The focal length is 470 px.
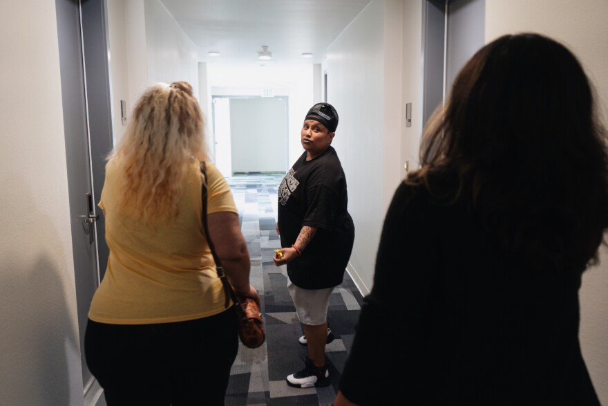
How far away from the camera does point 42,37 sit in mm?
1571

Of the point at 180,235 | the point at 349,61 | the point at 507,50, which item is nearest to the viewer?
the point at 507,50

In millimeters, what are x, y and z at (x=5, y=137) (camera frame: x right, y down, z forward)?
(-827, -182, 1303)

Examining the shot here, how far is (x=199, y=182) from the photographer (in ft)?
4.19

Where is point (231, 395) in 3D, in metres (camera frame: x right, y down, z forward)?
(-0.36, 0.96, 2.35)

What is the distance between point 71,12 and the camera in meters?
2.23

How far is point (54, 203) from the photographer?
1668mm

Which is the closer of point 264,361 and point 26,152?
point 26,152

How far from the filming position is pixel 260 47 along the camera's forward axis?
5.99 m

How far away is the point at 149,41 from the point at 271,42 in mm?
2776

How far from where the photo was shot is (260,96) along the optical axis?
489 inches

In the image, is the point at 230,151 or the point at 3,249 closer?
the point at 3,249

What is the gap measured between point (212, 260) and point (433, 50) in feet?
6.51

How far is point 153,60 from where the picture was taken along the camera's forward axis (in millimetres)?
3139

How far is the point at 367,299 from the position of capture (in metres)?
0.73

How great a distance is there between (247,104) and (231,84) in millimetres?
1967

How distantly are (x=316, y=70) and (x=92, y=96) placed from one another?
532cm

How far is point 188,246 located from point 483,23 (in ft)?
5.99

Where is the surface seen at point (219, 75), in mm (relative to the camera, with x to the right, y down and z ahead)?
(-1697, -2549, 9422)

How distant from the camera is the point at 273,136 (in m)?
13.4

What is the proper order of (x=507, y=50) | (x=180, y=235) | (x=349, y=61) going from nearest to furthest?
(x=507, y=50) → (x=180, y=235) → (x=349, y=61)

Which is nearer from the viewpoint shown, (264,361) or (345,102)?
(264,361)

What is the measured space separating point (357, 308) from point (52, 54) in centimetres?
266
